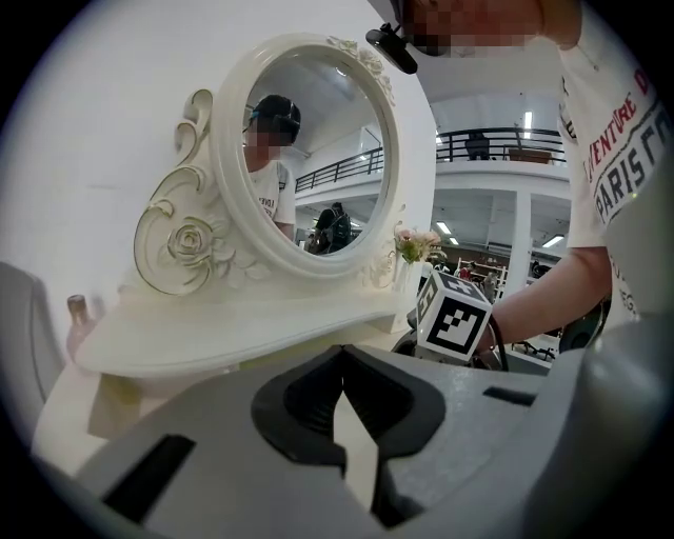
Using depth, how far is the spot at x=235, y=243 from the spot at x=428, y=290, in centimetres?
28.7 centimetres
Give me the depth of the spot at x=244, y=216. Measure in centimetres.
21.4 centimetres
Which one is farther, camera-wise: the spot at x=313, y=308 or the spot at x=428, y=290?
the spot at x=313, y=308
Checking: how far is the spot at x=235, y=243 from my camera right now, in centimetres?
22.5 centimetres
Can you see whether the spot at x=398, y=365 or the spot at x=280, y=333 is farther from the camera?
the spot at x=280, y=333
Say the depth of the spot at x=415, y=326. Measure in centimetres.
20.3 centimetres
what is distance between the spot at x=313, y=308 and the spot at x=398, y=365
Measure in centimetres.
24.7 centimetres
